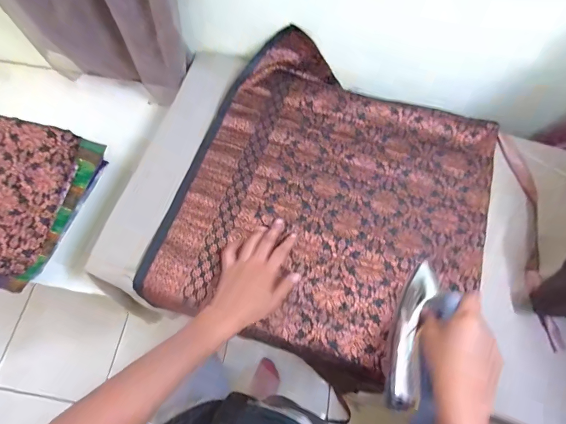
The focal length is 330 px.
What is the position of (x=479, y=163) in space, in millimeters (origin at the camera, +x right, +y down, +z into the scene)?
(349, -86, 590)

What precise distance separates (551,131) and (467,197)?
303mm

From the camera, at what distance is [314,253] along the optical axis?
51.5cm

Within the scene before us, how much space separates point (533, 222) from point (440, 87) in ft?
1.289

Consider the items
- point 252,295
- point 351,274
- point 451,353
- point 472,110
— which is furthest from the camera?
point 472,110

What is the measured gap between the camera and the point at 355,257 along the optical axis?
51.8cm

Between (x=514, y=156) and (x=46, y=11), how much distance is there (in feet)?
2.911

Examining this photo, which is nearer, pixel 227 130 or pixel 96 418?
pixel 96 418

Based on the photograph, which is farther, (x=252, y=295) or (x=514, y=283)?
(x=514, y=283)

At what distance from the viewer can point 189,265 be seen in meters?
0.496

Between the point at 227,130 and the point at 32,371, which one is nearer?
the point at 227,130

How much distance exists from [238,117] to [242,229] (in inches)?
8.64

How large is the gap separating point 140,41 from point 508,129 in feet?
2.597

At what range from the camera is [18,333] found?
5.546 feet

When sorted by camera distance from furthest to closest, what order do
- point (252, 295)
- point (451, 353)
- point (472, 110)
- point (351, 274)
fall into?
point (472, 110), point (351, 274), point (252, 295), point (451, 353)

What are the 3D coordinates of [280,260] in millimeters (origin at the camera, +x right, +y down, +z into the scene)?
(-4, 71, 477)

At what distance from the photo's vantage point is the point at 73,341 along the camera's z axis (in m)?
1.831

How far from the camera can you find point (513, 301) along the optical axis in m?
0.503

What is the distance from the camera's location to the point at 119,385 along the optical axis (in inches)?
12.93

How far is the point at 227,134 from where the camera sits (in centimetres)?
59.2

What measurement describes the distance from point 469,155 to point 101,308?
6.804ft

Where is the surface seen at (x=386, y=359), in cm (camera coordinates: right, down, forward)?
(14.4, 20.7, 46.1)

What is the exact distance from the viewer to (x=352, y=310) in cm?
48.6
